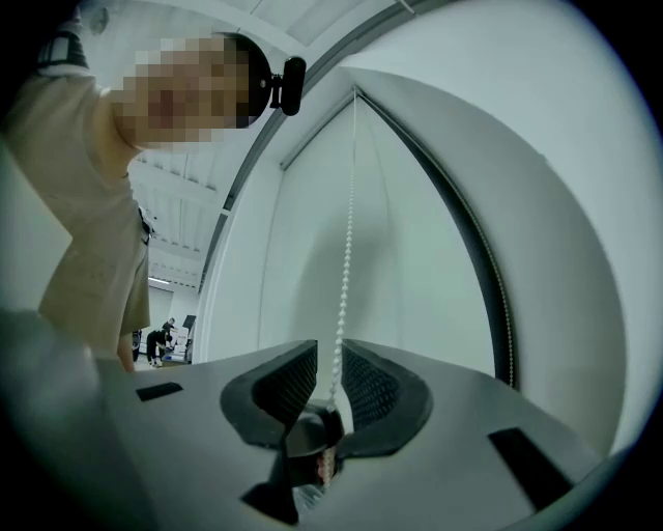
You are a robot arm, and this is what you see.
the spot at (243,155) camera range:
45.8 inches
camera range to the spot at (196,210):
64.3 inches
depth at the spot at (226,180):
53.8 inches
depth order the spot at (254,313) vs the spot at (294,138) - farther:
The spot at (294,138)
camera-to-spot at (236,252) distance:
27.6 inches
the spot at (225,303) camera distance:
23.0 inches
